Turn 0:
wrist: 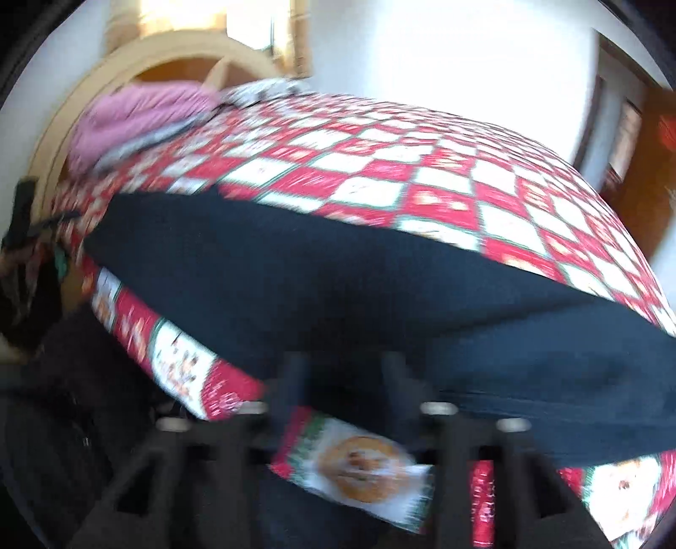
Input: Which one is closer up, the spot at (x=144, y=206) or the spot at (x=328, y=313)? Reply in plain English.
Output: The spot at (x=328, y=313) is closer to the camera.
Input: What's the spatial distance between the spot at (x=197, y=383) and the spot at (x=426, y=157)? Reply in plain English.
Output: Best guess: 50.4 cm.
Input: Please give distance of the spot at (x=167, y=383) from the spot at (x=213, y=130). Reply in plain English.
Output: Best guess: 74.5 cm.
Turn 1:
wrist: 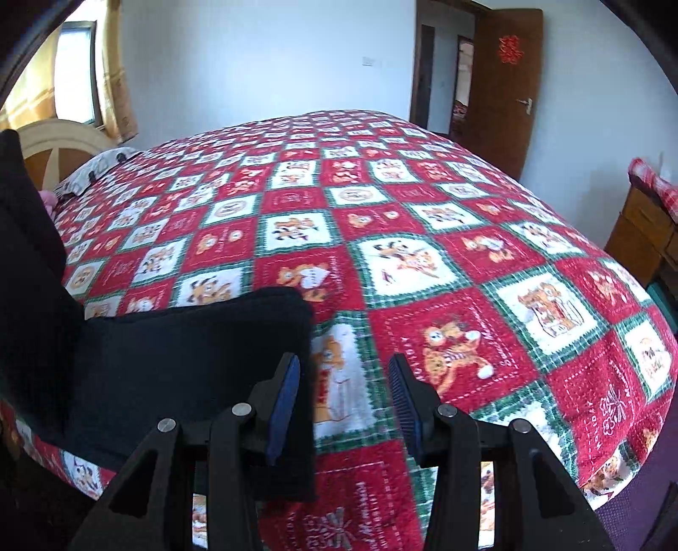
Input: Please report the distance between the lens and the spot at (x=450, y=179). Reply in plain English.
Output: It's about 45.0 cm away.
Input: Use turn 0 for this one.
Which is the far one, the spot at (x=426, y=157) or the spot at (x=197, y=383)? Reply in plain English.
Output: Looks like the spot at (x=426, y=157).
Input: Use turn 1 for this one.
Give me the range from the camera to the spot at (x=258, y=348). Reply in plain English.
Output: The depth is 16.4 cm.
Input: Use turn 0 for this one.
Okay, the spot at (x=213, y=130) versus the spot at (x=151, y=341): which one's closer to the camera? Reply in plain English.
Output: It looks like the spot at (x=151, y=341) is nearer.
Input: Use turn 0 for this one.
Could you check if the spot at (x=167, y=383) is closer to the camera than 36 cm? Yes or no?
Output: yes
